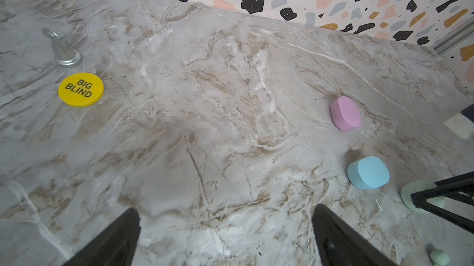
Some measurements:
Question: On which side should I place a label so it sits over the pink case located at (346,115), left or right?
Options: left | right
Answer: right

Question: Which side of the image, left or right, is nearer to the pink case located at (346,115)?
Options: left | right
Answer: right

